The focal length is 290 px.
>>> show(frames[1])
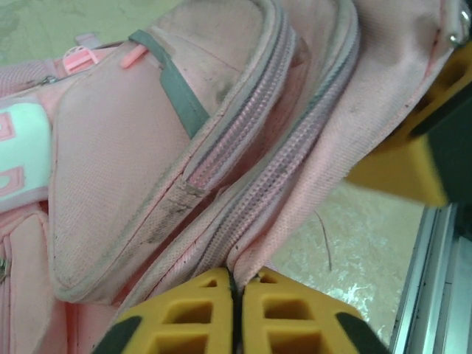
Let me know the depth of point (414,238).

Approx. 32.2 centimeters

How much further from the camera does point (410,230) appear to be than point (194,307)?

Approx. 25.4 centimeters

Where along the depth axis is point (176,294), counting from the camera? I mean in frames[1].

Approx. 7.3 centimeters

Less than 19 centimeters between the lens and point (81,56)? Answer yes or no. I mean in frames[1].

No

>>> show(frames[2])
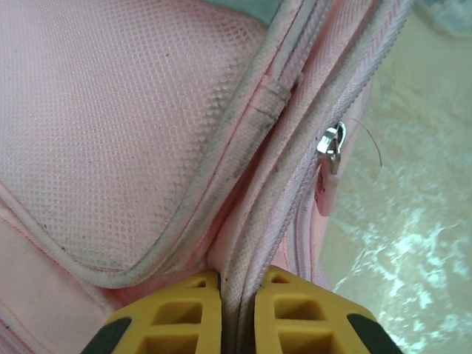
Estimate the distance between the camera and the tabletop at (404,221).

Approx. 20.3 centimeters

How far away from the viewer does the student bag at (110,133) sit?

Approx. 8.9 centimeters

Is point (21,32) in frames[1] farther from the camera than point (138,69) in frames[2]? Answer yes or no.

Yes

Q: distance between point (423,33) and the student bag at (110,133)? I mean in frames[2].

Approx. 31.3 centimeters

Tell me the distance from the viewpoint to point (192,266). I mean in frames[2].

Approx. 8.2 centimeters

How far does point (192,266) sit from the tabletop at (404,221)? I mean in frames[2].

Approx. 17.8 centimeters

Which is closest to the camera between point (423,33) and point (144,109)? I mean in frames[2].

Point (144,109)

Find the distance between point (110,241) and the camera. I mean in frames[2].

Approx. 8.4 centimeters

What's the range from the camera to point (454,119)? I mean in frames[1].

Approx. 8.7 centimeters

